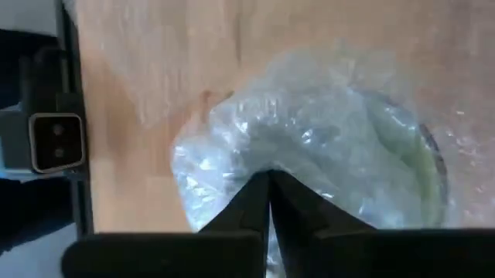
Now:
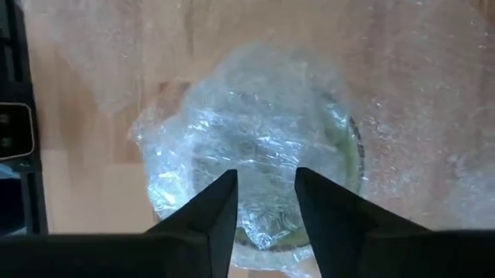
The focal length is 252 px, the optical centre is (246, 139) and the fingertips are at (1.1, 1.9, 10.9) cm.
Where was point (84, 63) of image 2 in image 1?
[128, 74]
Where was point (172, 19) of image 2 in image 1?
[217, 26]
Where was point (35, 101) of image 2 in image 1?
[86, 111]
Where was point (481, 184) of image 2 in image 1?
out of view
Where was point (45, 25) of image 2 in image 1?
[95, 37]
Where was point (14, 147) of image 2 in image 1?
[65, 157]
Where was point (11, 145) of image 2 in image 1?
[62, 156]
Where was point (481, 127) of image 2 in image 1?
out of view
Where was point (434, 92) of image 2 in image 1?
out of view
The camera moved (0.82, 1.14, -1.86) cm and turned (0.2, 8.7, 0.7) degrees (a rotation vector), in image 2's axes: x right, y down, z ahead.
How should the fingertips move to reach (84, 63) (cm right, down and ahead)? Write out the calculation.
Same point in image 1: (128, 74)
Lens distortion: small
Without the rotation = (128, 74) rotated by (-0.2, -8.7, -0.7) degrees = (77, 71)
Shift in y = 71 − 63 = 8 px, too small to triangulate
Depth ≈ 21.3 cm
Right of the camera ≈ -13.9 cm
Down from the camera ≈ -6.5 cm
From the fingertips = (right, down, depth) − fingertips = (-13.9, -6.5, 21.3) − (1.1, 1.9, 10.9) = (-15.0, -8.4, 10.4) cm
Between the fingers? no
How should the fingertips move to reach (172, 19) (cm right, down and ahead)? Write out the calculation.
Same point in image 1: (217, 26)
Lens distortion: small
Without the rotation = (217, 26) rotated by (-0.2, -8.7, -0.7) degrees = (176, 24)
Shift in y = 24 − 19 = 5 px, too small to triangulate
Depth ≈ 21.1 cm
Right of the camera ≈ -6.3 cm
Down from the camera ≈ -10.2 cm
From the fingertips = (right, down, depth) − fingertips = (-6.3, -10.2, 21.1) − (1.1, 1.9, 10.9) = (-7.4, -12.1, 10.2) cm
Between the fingers? no
